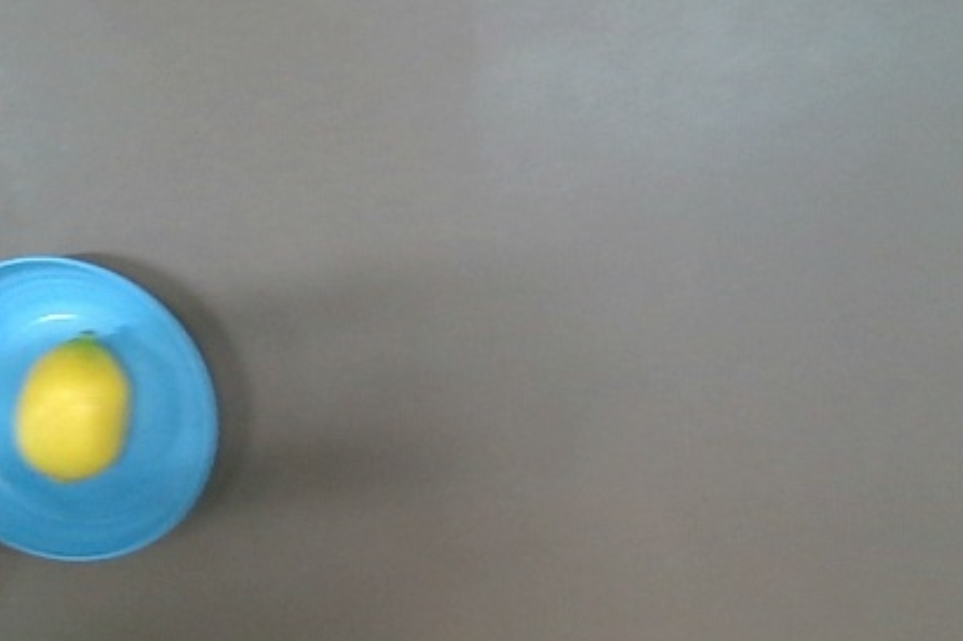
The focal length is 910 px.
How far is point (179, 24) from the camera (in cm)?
52.8
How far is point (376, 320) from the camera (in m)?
0.564
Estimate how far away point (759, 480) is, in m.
0.573
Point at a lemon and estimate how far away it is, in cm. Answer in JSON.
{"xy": [73, 395], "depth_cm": 52.5}
